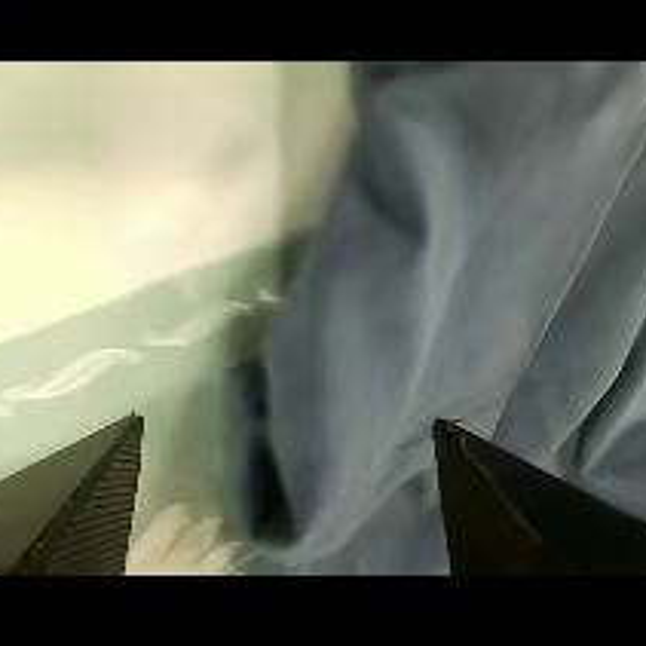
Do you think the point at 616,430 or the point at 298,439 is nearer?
the point at 298,439

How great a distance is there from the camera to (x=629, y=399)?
1.188ft

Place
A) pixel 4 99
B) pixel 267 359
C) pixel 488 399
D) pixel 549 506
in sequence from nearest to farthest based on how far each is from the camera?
pixel 549 506 < pixel 4 99 < pixel 267 359 < pixel 488 399

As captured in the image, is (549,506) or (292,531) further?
(292,531)

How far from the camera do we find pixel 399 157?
22.1cm

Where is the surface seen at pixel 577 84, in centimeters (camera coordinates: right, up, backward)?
(8.6, 8.1, -25.3)

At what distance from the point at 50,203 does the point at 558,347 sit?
0.800ft

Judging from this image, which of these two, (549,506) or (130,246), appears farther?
(130,246)

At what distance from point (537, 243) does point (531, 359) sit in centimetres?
6.6

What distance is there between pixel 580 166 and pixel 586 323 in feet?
0.284

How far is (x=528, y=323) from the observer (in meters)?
0.313

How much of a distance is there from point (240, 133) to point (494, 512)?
0.424 feet

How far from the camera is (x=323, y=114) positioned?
20.3cm

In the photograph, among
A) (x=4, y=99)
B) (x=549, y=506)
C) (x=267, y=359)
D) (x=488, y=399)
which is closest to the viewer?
(x=549, y=506)

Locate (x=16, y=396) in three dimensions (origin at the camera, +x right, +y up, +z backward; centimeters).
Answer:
(-7.9, -1.9, -18.8)

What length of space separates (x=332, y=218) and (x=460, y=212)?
0.053 meters

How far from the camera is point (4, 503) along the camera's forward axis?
0.082 meters

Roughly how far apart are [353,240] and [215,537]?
0.394ft

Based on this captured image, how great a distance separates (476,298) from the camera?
0.930 feet

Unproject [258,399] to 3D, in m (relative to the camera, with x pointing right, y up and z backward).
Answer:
(-0.021, -0.025, -0.243)

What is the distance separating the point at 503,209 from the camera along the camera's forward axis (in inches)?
10.48

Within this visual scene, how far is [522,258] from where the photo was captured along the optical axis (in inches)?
11.31

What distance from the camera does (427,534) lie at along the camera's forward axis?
0.337 metres
